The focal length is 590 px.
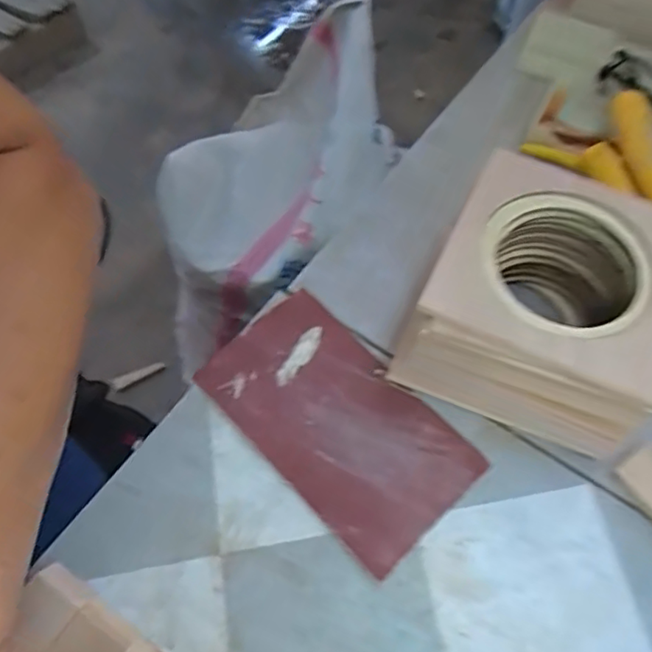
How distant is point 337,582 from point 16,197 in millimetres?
245

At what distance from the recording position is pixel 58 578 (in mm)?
303

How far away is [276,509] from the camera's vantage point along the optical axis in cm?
32.4

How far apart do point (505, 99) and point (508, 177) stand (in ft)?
0.64

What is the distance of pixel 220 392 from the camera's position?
0.35 m

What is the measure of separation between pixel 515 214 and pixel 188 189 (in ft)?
1.96

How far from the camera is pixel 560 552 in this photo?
0.32m

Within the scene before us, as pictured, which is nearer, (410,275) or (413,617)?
(413,617)

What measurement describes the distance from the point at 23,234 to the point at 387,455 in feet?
0.71

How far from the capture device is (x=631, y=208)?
1.059 ft

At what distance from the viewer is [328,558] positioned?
31.2 centimetres

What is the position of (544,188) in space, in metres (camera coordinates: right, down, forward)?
(0.124, -0.078, 0.328)

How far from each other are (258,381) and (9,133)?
17.9 cm

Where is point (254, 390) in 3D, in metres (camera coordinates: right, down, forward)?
(-0.042, 0.039, 0.353)

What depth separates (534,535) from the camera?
320 mm

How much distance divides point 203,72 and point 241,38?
0.707 ft

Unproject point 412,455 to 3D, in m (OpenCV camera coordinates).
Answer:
(0.049, 0.074, 0.335)

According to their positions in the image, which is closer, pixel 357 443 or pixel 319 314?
pixel 357 443

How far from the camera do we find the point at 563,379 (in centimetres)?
29.1

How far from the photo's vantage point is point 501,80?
1.613 feet

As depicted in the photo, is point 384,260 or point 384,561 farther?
point 384,260
